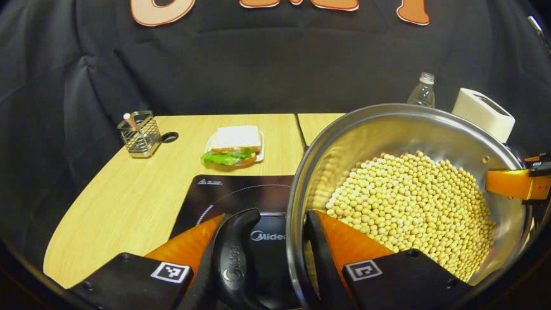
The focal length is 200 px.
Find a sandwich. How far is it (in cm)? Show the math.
Pixel: (237, 141)
Opposite edges: (211, 145), (261, 145)
Size in the image = 261 - 211 = 50 px
True size ≈ 11.2 cm
Distance from the camera = focal length × true size / size in the image = 200 × 11.2 / 50 = 44.8 cm
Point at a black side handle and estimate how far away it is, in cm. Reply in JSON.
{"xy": [231, 264], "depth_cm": 7.5}
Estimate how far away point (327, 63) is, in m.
0.58
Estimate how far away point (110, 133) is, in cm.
72.4
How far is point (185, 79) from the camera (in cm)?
66.6
